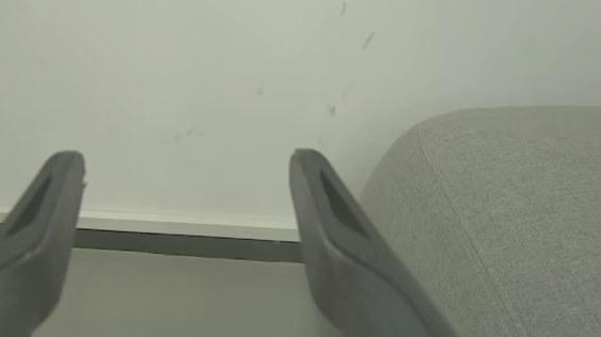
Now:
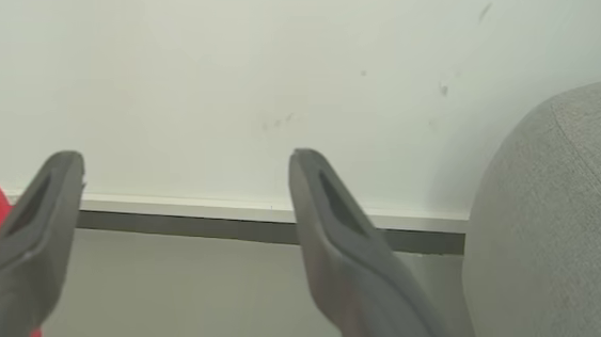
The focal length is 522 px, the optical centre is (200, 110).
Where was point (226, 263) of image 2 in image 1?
[124, 276]
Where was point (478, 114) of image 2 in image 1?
[363, 133]
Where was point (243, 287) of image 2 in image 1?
[139, 300]
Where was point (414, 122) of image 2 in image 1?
[305, 139]
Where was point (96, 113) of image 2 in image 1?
out of view
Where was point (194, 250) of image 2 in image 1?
[92, 263]
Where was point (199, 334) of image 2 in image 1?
out of view
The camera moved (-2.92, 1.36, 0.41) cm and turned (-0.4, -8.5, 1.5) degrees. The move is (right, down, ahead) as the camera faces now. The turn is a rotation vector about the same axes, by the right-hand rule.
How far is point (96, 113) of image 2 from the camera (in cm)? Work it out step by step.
In image 1: out of view, so can't triangulate
Depth ≈ 72.5 cm
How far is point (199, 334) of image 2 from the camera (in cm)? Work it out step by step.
In image 1: out of view, so can't triangulate
Depth ≈ 63.6 cm
